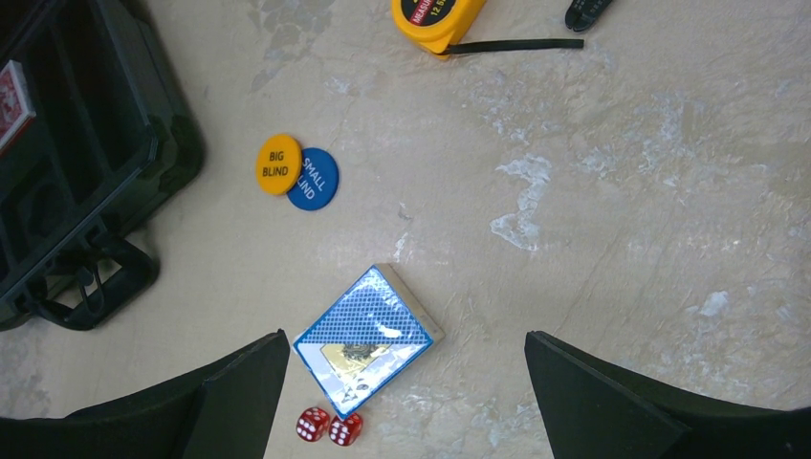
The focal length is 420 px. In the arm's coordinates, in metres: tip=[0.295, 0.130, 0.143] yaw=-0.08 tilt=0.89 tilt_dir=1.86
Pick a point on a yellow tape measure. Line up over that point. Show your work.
Yellow tape measure: at (431, 21)
Going straight down, the gripper lands at: (491, 304)
Error right in the picture ~ -0.029 m
Error up in the picture ~ 0.183 m
Picture right, in the arm's axes = (cos(yaw), sin(yaw)) = (cos(-0.08), sin(-0.08)) = (0.997, -0.080)
Picture up, in the arm's axes = (-sin(yaw), cos(yaw)) = (0.080, 0.997)
Move = error right * picture right + error up * picture up = -0.029 * (0.997, -0.080) + 0.183 * (0.080, 0.997) = (-0.014, 0.185) m
Target = tip + move = (0.295, 0.130) + (-0.014, 0.185) = (0.281, 0.315) m
Distance to move = sqrt((-0.014)**2 + 0.185**2) = 0.186 m
Lined up to begin with (within 0.02 m)? 0.186 >= 0.02, so no
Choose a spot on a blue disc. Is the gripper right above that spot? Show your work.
Blue disc: at (314, 190)
Going straight down, the gripper lands at: (491, 304)
Error right in the picture ~ -0.133 m
Error up in the picture ~ 0.084 m
Picture right, in the arm's axes = (cos(yaw), sin(yaw)) = (cos(-0.08), sin(-0.08)) = (0.997, -0.080)
Picture up, in the arm's axes = (-sin(yaw), cos(yaw)) = (0.080, 0.997)
Move = error right * picture right + error up * picture up = -0.133 * (0.997, -0.080) + 0.084 * (0.080, 0.997) = (-0.126, 0.094) m
Target = tip + move = (0.295, 0.130) + (-0.126, 0.094) = (0.169, 0.224) m
Distance to move = sqrt((-0.126)**2 + 0.094**2) = 0.157 m
Lined up (within 0.02 m)? 0.157 >= 0.02, so no
